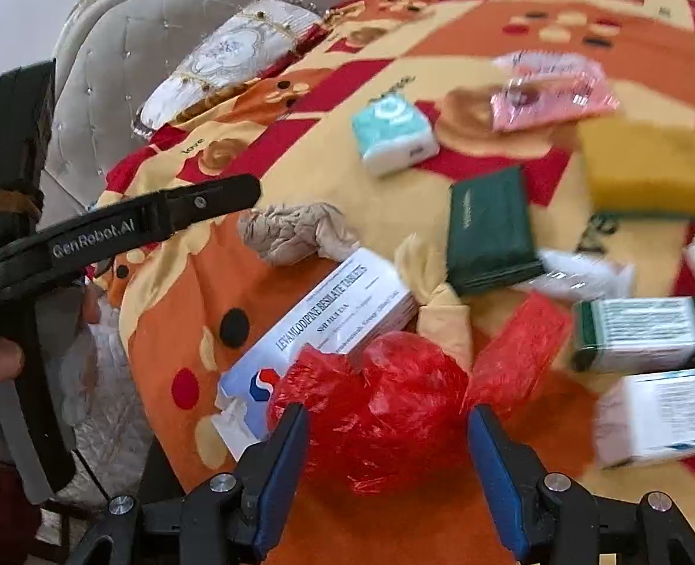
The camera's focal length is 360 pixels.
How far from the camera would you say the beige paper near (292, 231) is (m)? Approximately 0.220 m.
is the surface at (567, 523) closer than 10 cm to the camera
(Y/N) Y
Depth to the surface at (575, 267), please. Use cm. 13.7 cm from the camera.
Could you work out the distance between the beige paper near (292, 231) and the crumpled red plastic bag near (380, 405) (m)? It comes to 0.134 m.
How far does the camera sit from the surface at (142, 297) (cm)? I'd estimate 34.4 cm.
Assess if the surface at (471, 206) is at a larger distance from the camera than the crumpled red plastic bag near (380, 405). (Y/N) Y
